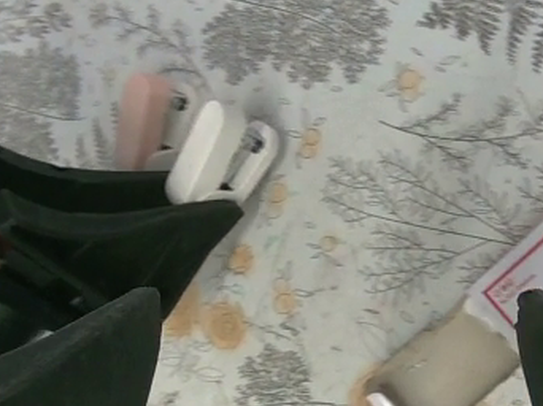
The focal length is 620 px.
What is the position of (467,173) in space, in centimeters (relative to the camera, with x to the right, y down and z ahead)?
(9.3, -1.4, 28.7)

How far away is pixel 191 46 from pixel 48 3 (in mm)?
143

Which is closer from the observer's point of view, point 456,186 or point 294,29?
point 456,186

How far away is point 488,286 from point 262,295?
0.425ft

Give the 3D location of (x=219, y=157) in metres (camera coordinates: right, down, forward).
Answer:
(-0.025, -0.023, 0.319)

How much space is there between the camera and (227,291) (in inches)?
14.15

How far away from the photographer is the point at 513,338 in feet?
0.841

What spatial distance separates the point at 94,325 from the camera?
11.8cm

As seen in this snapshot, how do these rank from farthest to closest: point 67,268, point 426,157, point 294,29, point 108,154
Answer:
point 108,154
point 294,29
point 426,157
point 67,268

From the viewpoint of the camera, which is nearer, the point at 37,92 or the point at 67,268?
the point at 67,268

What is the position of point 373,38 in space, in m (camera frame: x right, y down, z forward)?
(0.053, -0.085, 0.321)

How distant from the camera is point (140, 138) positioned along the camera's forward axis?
357 mm

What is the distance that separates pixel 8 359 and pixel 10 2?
45.2cm

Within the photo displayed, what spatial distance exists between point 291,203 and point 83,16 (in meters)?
0.216

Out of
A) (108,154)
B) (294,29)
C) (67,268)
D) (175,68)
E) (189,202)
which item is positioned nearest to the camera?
(67,268)

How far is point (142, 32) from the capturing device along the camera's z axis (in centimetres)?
41.3

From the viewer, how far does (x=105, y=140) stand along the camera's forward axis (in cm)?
42.4

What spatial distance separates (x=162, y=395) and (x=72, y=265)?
13.6cm

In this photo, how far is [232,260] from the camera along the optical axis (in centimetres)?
36.0

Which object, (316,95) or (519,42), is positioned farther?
(316,95)

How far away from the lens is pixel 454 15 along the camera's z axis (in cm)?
29.7

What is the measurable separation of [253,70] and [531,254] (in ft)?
0.617

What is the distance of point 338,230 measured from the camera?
0.323 m
